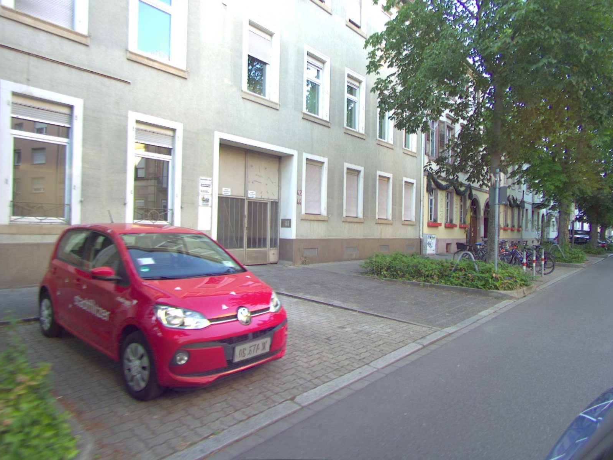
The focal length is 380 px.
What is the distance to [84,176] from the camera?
796 cm

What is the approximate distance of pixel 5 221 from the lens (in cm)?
697

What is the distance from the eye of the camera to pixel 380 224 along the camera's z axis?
56.9 feet

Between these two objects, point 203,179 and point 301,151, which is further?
point 301,151

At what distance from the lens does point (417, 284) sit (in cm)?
1014

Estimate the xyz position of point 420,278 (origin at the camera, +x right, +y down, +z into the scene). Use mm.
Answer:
(3111, 1262, 10554)

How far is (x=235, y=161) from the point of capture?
1185 centimetres

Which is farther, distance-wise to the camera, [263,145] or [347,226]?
[347,226]

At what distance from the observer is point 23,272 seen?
23.5 feet

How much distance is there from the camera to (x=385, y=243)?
17576 millimetres

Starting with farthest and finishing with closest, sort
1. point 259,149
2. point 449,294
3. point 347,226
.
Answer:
point 347,226 > point 259,149 > point 449,294

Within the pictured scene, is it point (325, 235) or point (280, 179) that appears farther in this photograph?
point (325, 235)

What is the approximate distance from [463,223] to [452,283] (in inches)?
650

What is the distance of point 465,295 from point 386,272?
2.61 meters

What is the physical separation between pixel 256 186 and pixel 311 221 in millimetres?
2409

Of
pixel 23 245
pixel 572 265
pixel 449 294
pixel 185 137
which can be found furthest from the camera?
pixel 572 265

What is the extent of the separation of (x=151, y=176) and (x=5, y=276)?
5.83 m

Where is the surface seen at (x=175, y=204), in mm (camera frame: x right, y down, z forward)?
(-3407, -648, 9695)

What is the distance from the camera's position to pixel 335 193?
14768 millimetres

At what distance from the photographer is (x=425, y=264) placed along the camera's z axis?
10.8m

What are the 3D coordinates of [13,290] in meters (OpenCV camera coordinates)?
(-5.44, 1.09, 6.81)

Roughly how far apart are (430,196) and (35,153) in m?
18.7

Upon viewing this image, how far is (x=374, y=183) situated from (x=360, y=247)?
2.89 metres
